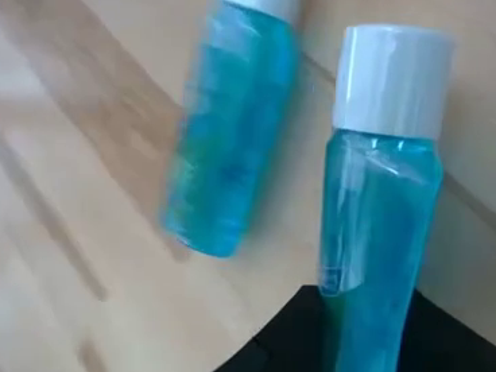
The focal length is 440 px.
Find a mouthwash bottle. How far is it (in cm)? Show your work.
Position in the image: (384, 167)
Opposite edges: (320, 235), (425, 244)
Span in pixels = sqrt((425 - 320)^2 + (244 - 235)^2) = 105 px
True span: about 2.1 cm
Depth = focal length * true span / span in pixels = 440 * 2.1 / 105 = 8.8 cm
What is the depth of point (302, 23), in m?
0.126
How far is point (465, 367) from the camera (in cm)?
6.5
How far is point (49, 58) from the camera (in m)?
0.200
